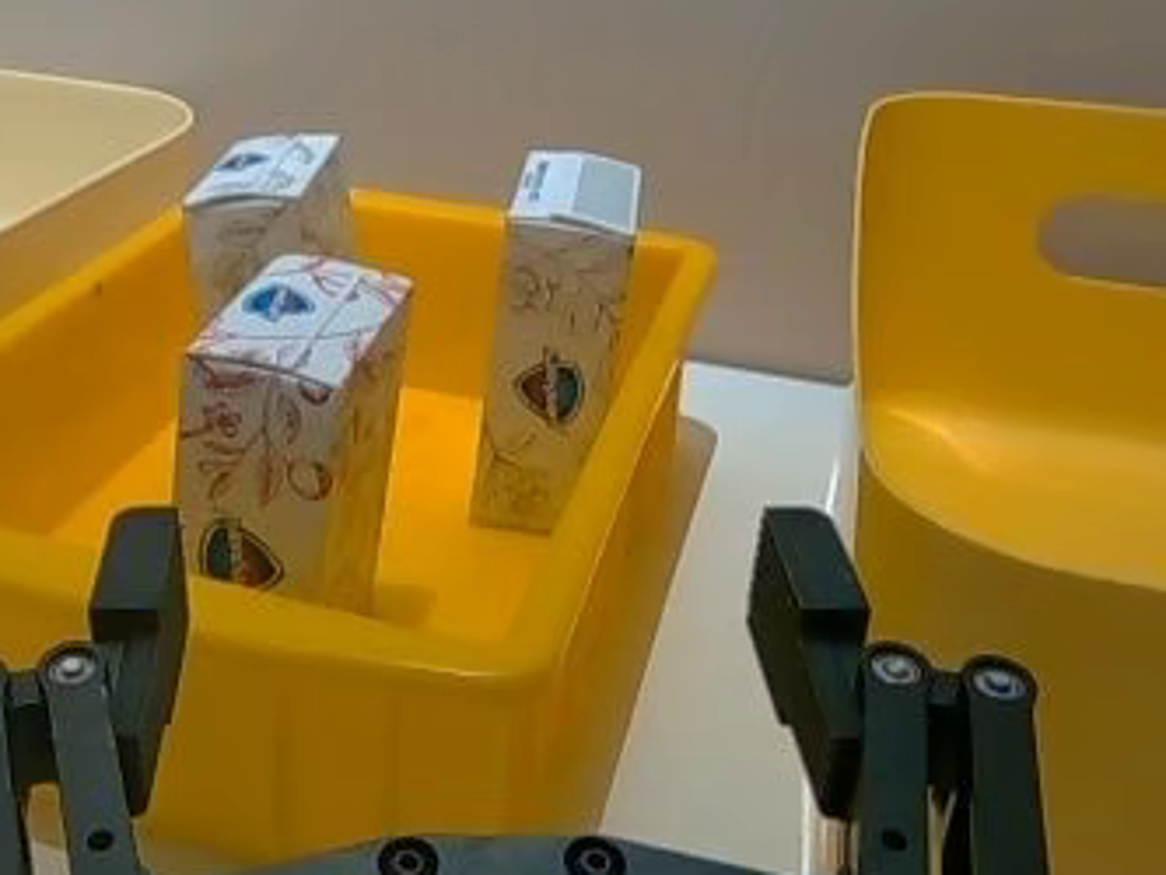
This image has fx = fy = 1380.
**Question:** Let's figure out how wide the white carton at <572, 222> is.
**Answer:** approx. 34mm

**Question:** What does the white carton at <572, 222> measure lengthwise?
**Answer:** approx. 111mm

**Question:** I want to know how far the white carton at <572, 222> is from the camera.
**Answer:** approx. 371mm

